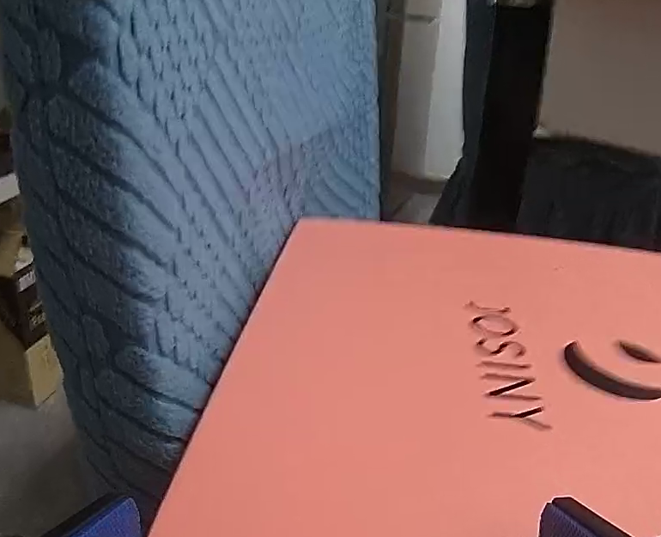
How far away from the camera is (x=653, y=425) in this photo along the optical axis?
0.645 ft

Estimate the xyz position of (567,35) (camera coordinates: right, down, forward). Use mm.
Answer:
(218, -223, 549)

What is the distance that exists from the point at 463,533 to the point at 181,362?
0.11 m

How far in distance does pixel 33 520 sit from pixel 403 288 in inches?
31.03

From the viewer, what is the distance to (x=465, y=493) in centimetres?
16.3

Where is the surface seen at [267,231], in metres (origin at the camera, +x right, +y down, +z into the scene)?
(-0.031, -0.018, 0.316)

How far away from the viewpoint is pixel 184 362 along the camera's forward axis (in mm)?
207

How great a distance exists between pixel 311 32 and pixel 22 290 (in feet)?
2.60

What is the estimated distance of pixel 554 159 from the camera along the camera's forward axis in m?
1.20

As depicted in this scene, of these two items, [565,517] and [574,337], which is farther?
[574,337]

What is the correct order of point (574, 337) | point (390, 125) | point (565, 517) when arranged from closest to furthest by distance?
point (565, 517) → point (574, 337) → point (390, 125)

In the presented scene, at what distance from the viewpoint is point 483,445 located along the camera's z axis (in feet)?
0.60

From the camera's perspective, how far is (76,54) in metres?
0.15

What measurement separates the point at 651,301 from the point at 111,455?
0.829 ft

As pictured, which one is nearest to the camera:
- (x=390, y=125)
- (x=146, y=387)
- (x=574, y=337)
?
(x=146, y=387)

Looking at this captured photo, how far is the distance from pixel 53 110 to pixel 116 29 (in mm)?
27

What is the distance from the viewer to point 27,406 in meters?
1.03

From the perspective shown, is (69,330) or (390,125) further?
(390,125)

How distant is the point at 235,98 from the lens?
0.25 meters

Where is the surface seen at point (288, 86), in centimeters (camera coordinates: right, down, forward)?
(-2.1, -9.3, 31.8)

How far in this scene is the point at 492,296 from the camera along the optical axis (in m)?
0.28

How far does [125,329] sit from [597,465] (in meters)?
0.15

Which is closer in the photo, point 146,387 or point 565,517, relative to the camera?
point 565,517
